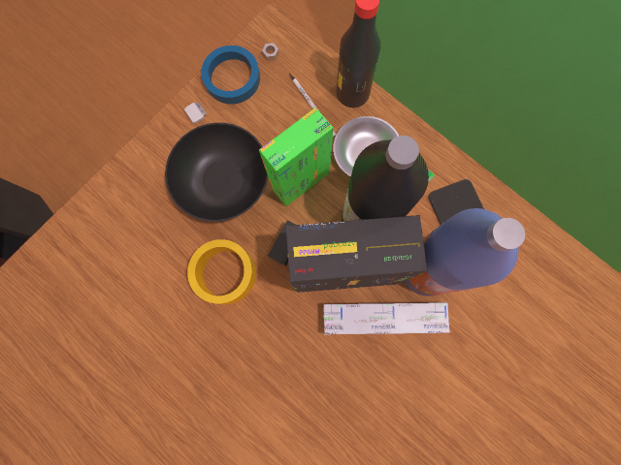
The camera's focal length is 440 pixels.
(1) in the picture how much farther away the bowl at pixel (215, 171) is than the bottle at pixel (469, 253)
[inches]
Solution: 11.7
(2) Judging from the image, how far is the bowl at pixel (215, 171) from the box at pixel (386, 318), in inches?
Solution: 14.7
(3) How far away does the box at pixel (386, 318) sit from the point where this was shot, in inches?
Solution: 26.2
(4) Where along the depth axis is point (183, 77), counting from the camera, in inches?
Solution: 70.7
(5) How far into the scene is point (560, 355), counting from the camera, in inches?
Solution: 27.0
